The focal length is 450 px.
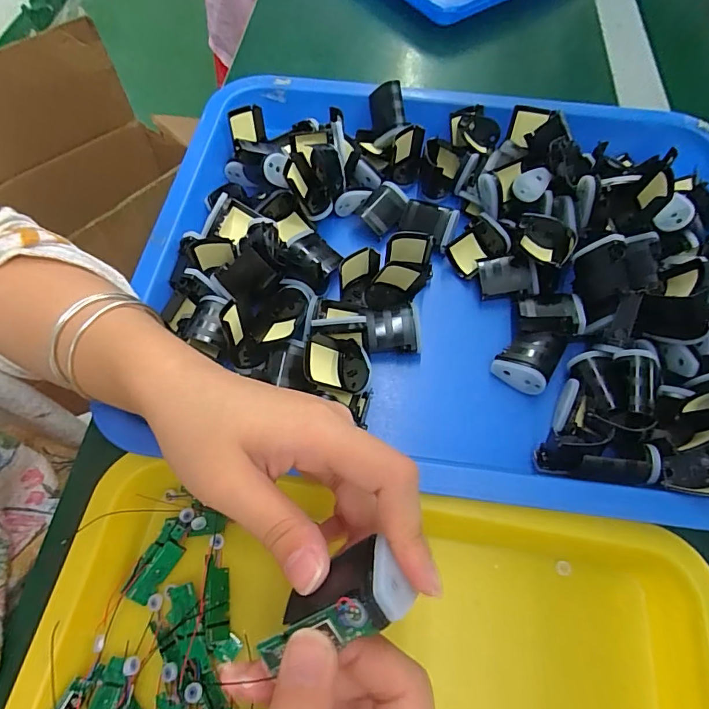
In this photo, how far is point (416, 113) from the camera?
15.73 inches

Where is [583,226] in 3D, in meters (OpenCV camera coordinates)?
(0.168, -0.094, 0.330)

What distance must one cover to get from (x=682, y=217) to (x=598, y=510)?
20.5 centimetres

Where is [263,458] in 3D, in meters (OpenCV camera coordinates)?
(-0.034, 0.039, 0.168)

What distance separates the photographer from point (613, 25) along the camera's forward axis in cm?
52.2

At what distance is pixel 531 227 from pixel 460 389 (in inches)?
5.18

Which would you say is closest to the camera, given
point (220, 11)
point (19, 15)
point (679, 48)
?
point (220, 11)

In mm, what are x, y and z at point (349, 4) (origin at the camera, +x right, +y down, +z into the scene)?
(-6, -418, 537)

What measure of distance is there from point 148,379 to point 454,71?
19.35 inches

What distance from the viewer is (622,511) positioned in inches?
9.35

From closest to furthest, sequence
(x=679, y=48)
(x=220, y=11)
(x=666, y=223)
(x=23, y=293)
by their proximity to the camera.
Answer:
(x=23, y=293), (x=666, y=223), (x=220, y=11), (x=679, y=48)

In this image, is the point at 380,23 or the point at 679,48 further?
the point at 679,48

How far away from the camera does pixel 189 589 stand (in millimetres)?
241

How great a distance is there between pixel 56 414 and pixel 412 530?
27.7 cm

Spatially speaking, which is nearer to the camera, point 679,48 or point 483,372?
point 483,372

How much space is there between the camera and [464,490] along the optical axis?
241 millimetres

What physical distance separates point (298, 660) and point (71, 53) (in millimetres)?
1003

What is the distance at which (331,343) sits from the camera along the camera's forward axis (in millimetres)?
285

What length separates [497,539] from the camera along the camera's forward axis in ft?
0.842

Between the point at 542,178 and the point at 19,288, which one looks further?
the point at 542,178

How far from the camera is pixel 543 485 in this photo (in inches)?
9.52

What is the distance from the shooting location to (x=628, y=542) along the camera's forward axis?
0.238m

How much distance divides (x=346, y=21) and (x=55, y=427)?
0.536 m
